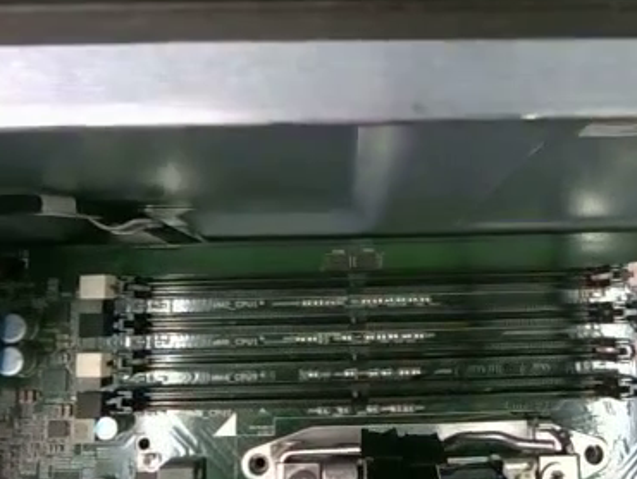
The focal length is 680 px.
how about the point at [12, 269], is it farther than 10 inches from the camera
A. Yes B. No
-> B. No
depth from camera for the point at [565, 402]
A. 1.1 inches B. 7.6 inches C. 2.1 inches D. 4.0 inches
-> B. 7.6 inches
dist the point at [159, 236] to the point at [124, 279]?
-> 0.6 inches
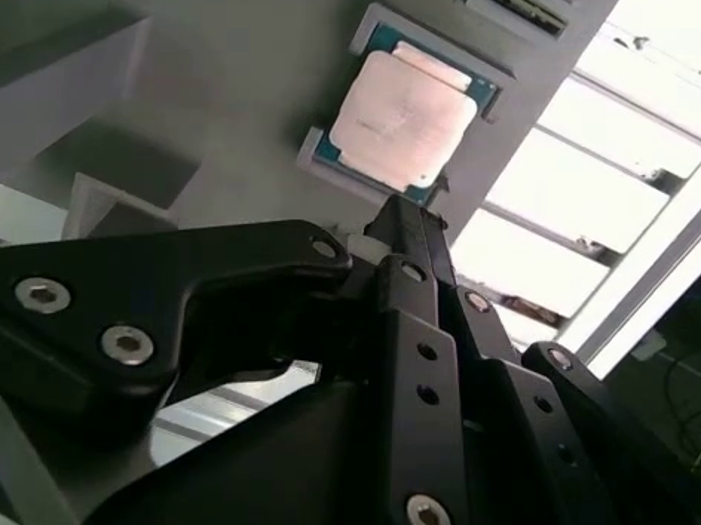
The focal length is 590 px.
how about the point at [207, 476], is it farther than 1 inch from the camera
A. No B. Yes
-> B. Yes
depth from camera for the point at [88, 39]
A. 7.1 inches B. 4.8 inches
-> A. 7.1 inches
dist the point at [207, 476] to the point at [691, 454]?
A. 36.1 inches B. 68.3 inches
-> B. 68.3 inches
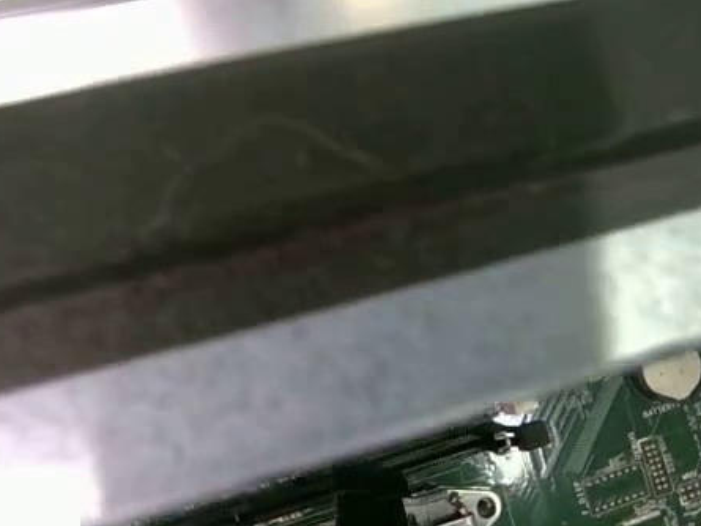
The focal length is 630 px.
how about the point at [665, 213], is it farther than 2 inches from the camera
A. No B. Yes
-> A. No
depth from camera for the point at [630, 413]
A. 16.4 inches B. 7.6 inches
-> B. 7.6 inches
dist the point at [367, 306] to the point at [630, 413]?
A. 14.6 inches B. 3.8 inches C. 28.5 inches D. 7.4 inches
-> D. 7.4 inches
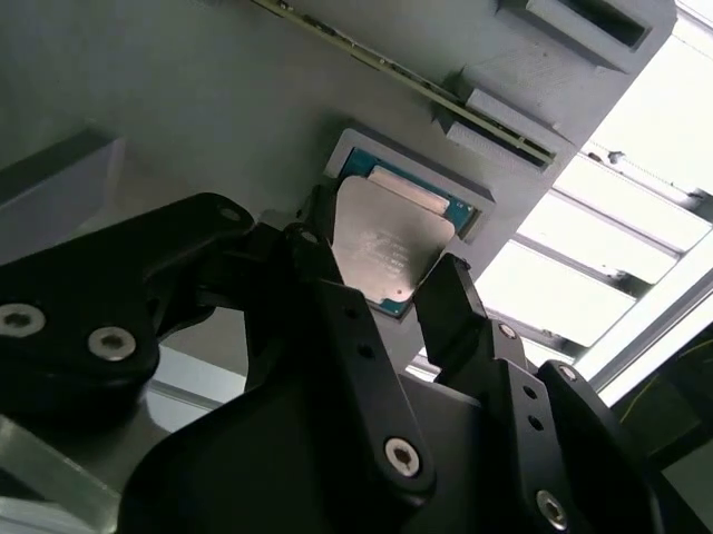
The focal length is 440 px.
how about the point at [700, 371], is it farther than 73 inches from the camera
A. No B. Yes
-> A. No
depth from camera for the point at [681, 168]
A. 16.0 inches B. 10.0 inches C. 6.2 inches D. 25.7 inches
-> C. 6.2 inches
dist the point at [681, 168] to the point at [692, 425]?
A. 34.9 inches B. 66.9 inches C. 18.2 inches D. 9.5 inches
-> B. 66.9 inches
